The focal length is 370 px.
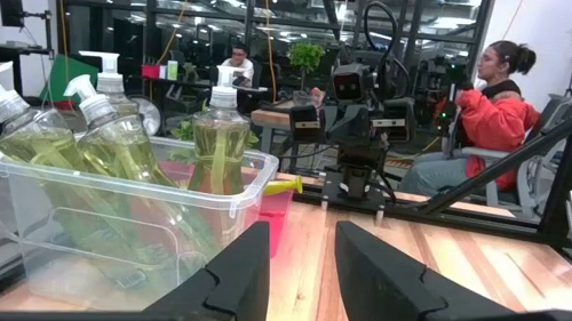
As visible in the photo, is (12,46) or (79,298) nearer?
(79,298)

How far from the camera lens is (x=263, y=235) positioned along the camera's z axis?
0.094m

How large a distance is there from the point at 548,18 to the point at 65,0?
5.902m

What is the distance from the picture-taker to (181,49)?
16.158 ft

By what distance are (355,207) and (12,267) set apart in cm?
53.7

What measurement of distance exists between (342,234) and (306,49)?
8.962ft

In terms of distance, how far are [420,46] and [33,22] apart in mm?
4274

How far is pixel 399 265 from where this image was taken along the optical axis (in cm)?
7.4

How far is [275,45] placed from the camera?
4.796m

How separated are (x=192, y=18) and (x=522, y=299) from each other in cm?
504.2

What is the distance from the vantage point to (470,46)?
4.386 metres

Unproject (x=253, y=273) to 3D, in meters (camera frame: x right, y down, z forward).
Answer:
(-0.006, 0.022, 0.072)

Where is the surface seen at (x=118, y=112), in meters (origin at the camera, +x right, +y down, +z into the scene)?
(-0.159, -0.046, 0.346)

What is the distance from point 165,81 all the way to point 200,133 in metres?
4.472

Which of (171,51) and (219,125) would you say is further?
(171,51)

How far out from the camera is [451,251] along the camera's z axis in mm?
600

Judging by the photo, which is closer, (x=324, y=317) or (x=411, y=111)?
(x=324, y=317)

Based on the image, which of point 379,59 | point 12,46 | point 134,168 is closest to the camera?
point 134,168

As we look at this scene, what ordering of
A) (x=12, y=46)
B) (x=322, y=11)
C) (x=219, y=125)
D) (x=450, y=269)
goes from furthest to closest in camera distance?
(x=322, y=11) > (x=12, y=46) > (x=450, y=269) > (x=219, y=125)

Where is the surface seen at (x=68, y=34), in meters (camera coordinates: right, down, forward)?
(-3.154, -1.821, 5.269)

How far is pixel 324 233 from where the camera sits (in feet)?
1.971

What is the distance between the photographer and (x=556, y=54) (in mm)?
3641

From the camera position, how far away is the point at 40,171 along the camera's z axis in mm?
302
